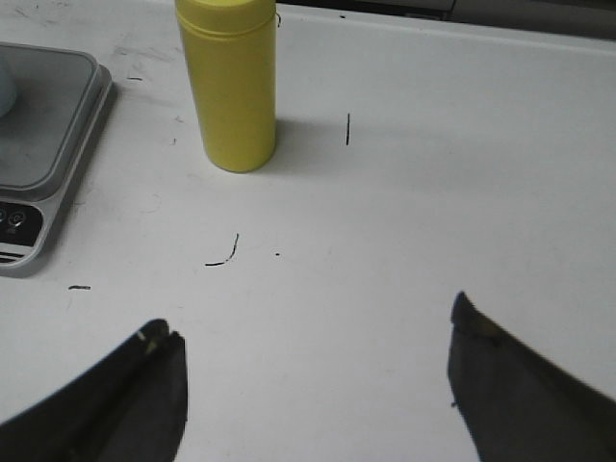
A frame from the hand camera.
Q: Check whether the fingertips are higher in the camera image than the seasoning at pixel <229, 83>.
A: No.
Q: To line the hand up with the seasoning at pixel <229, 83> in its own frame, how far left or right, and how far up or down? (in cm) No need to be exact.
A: You'd move 5 centimeters left and 5 centimeters up.
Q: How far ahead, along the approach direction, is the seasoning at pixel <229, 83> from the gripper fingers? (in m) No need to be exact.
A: 0.23 meters along the approach axis.
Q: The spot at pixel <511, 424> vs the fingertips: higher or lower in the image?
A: In the image, the spot at pixel <511, 424> appears lower than the fingertips.
